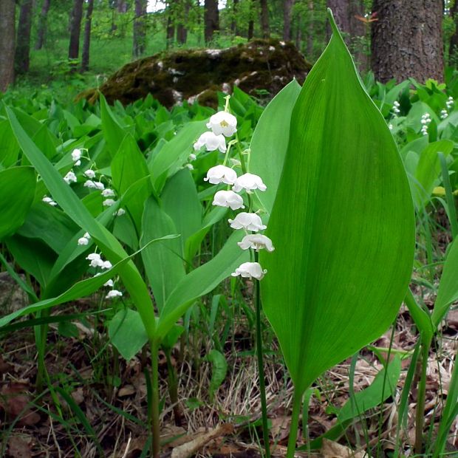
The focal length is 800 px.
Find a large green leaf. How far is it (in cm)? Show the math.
Position in the image: (337, 223)
Endpoints: (301, 391), (334, 25)
Size in the image = sqrt((334 - 301)^2 + (391 - 25)^2) = 367 px
Actual size: about 16.0 cm
Depth = focal length * actual size / size in the image = 800 * 16.0 / 367 = 34.9 cm
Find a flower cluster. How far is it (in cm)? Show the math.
Position in the image: (234, 196)
Endpoints: (213, 114), (261, 278)
Size in the image = sqrt((261 - 213)^2 + (278 - 114)^2) = 171 px
Actual size: about 7.3 cm
Depth = focal length * actual size / size in the image = 800 * 7.3 / 171 = 34.2 cm
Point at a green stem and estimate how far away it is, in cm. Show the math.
Position in the image: (422, 397)
Endpoints: (417, 453), (425, 339)
Size in the image = sqrt((425 - 417)^2 + (453 - 339)^2) = 114 px
Actual size: about 6.2 cm
Depth = focal length * actual size / size in the image = 800 * 6.2 / 114 = 43.5 cm
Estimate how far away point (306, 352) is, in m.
0.376
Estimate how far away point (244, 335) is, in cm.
59.3
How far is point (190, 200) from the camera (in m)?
0.564
